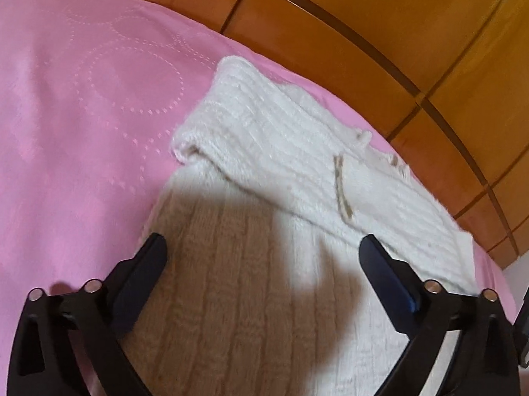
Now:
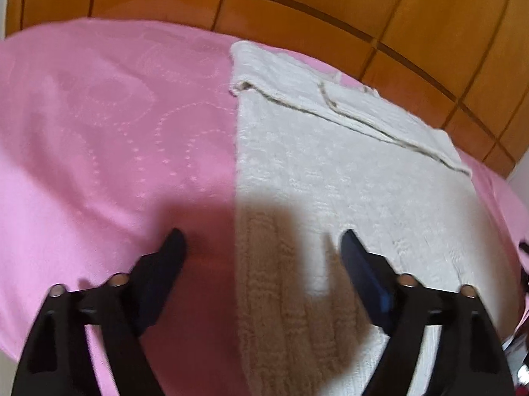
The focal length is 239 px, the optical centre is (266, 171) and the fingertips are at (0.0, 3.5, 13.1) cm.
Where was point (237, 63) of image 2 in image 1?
[208, 96]
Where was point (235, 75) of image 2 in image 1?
[183, 127]
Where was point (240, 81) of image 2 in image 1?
[185, 142]
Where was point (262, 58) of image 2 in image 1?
[255, 94]
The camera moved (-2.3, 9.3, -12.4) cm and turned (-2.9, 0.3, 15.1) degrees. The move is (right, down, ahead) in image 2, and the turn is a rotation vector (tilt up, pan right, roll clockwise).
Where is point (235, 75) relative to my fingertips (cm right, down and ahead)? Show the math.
In image 1: (183, 127)
Lens distortion: small
Corrected for the turn = (183, 127) rotated by (2.9, -0.3, -15.1) degrees = (171, 138)
Parallax in x = 171 − 235 = -64 px
Pixels from centre = 171 − 266 = -95 px
Depth = (focal length × move right − pixels from centre × move ahead) / parallax = (239 × (-2.3) − (-95) × (-12.4)) / (-64) = (-549.7 − 1178) / (-64) = -1727.7 / (-64) = 27.0 cm
Right of the camera ≈ -3.7 cm
Down from the camera ≈ -11.6 cm
Offset = (right, down, depth) − fingertips = (-3.7, -11.6, 27.0) − (0.0, 3.5, 13.1) = (-3.7, -15.1, 13.9) cm
Would closing now pinch that exact spot? no
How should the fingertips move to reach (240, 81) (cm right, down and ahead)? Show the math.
In image 1: (185, 142)
Lens distortion: too large to triangulate
Depth ≈ 26.3 cm
Right of the camera ≈ -3.0 cm
Down from the camera ≈ -10.6 cm
Offset = (right, down, depth) − fingertips = (-3.0, -10.6, 26.3) − (0.0, 3.5, 13.1) = (-3.0, -14.1, 13.2) cm
Would closing now pinch that exact spot? no
